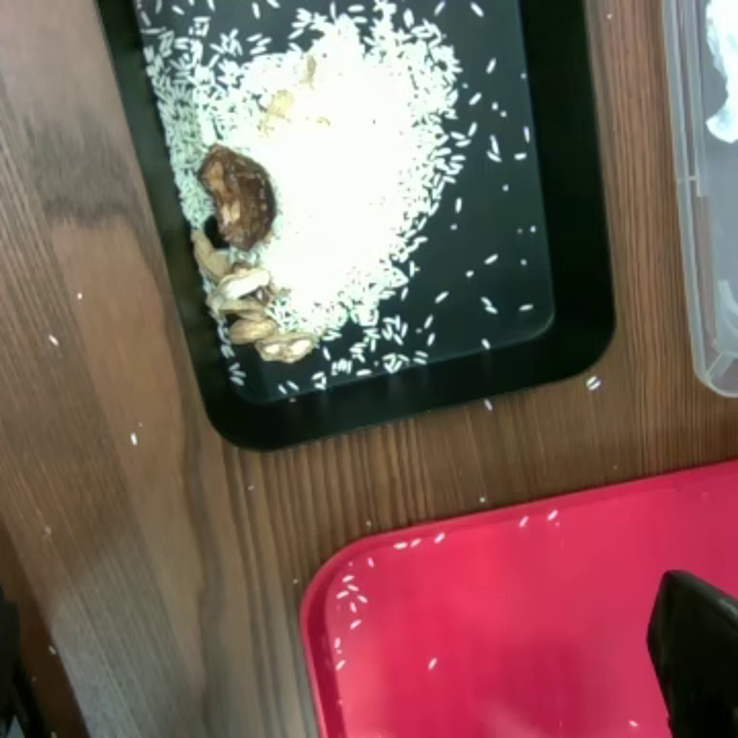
The up/down offset of the red tray located at (538, 616) from the tool axis, in the gripper frame, is 22.5 cm down.
The lateral correction needed for the black tray located at (548, 247) is to the right.
For the fingers to line up with the red tray located at (538, 616), the hand should shift 11.9 cm to the right.
